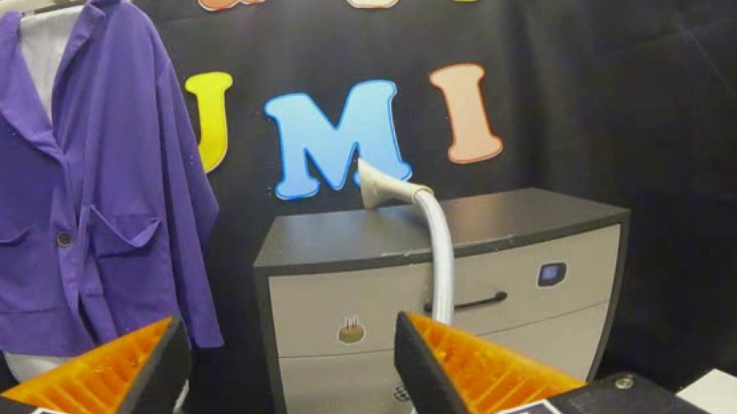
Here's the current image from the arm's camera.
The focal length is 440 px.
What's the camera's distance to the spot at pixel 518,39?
42.5 in.
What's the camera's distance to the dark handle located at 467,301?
21.1 in.
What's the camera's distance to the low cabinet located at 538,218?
23.9 in.
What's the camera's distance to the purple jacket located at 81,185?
18.1 in.
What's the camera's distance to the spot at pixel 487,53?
42.9 in.
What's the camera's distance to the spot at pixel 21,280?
18.1 in.
